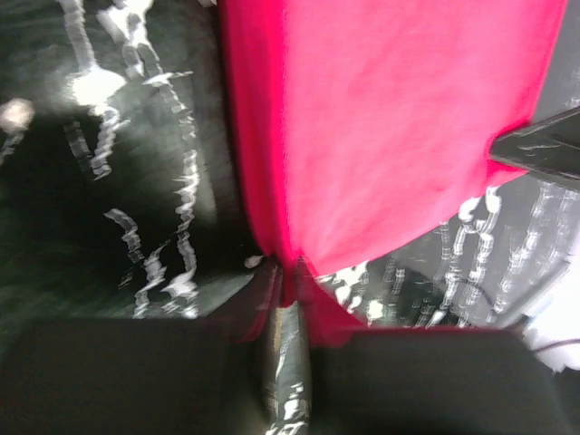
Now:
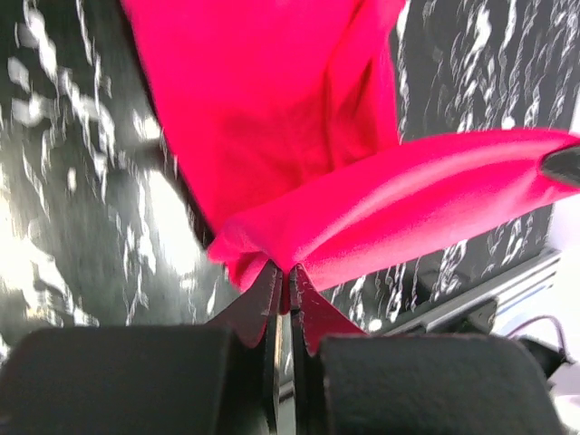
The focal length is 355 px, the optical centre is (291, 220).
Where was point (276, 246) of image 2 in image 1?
moved
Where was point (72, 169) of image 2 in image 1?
[21, 92]
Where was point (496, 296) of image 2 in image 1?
[528, 316]
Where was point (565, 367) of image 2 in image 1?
out of view
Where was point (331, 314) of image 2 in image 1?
on the gripper
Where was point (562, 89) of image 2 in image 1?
out of view
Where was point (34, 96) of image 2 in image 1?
out of view
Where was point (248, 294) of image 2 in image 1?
on the gripper
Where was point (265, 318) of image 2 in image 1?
on the gripper
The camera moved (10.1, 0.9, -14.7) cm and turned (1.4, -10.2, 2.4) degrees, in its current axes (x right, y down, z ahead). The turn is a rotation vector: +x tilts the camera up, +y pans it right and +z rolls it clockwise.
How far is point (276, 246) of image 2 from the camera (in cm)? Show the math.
Same point in image 1: it moved, so can't triangulate
Depth ≈ 13.5 cm
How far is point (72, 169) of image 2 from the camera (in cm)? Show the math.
Same point in image 1: (21, 92)
Lens distortion: small
With the camera's turn undone = (21, 92) rotated by (-1.4, 10.2, -2.4) degrees = (107, 124)
Disparity in y = 124 − 169 = -45 px
Pixels from centre = 124 − 220 = -96 px
Depth = (focal length × move down − pixels from centre × move ahead) ÷ disparity = (355 × 0.9 − (-96) × (-14.7)) ÷ (-45) = (319.5 − 1411.2) ÷ (-45) = -1091.7 ÷ (-45) = 24.3 cm
